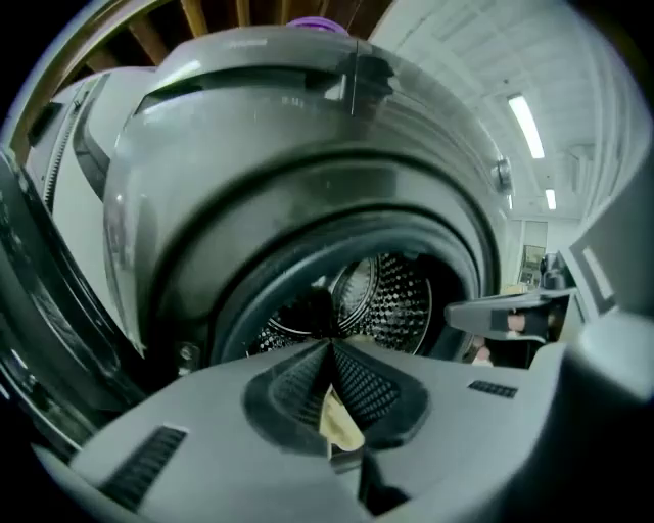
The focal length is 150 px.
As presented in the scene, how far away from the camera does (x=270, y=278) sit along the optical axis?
0.104m

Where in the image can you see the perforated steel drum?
(393, 302)
